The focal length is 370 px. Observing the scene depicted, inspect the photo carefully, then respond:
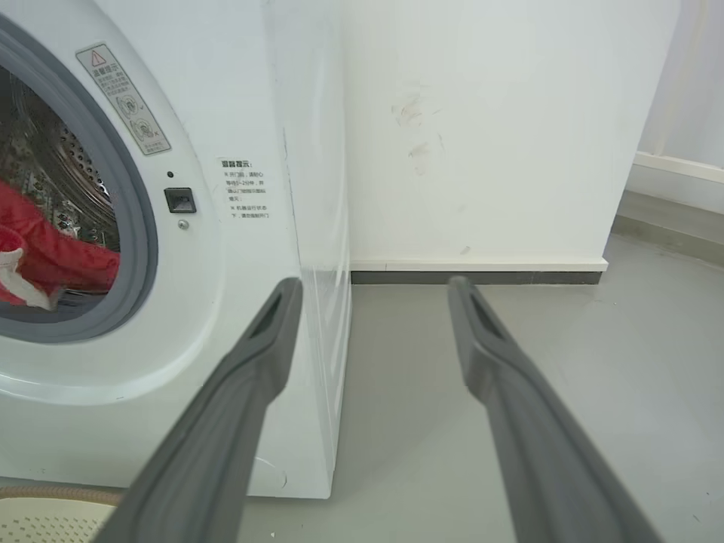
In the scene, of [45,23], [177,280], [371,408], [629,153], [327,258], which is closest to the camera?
[45,23]

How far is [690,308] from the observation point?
0.906 m

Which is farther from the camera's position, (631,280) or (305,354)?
(631,280)

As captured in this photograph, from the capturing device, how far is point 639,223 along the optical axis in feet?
3.989

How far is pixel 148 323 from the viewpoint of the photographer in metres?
0.399

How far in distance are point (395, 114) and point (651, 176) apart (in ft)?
3.652

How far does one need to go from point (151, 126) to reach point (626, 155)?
93.3 cm

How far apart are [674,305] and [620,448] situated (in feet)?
1.714

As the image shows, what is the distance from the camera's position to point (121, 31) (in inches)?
9.35

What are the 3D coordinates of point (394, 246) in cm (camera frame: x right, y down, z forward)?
(8.6, -6.7, 98.8)

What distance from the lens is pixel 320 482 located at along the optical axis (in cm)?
52.2

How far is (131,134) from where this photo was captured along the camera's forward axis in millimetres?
291

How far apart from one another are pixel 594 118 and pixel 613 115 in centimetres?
3.9

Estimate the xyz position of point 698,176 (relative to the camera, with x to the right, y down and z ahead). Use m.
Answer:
(1.146, -0.322, 1.207)

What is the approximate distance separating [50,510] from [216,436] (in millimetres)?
583

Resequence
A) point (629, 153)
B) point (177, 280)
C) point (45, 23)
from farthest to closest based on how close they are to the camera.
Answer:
point (629, 153)
point (177, 280)
point (45, 23)

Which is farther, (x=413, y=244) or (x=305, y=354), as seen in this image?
(x=413, y=244)

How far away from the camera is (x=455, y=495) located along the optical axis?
1.850 feet

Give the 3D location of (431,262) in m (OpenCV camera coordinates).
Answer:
(0.186, -0.027, 0.999)

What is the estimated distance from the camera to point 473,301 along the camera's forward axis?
99 millimetres

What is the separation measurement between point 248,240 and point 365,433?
18.93 inches

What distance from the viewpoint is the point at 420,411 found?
27.45 inches

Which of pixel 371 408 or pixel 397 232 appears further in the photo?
pixel 397 232
